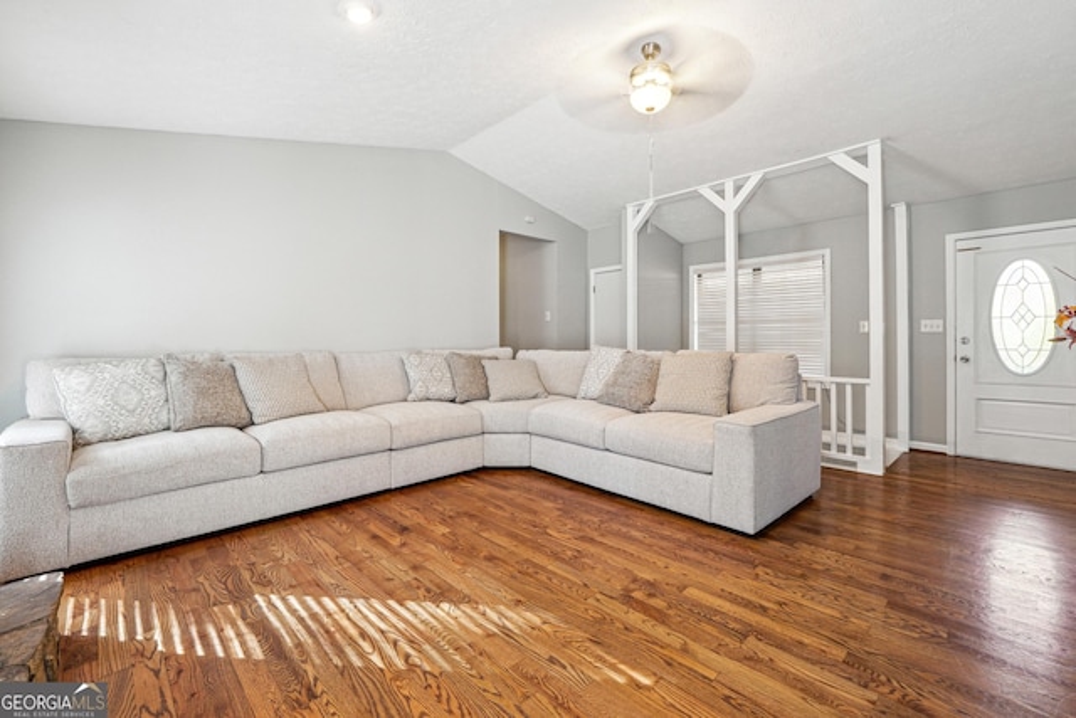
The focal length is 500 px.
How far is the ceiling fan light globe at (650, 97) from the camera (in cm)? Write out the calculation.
Edge pixels: (629, 99), (671, 99)
Physical size ≈ 24.9 cm
Size in the image = 671 − 629 = 42 px
Depth = focal length × physical size ÷ size in the image = 500 × 24.9 ÷ 42 = 296.4 cm
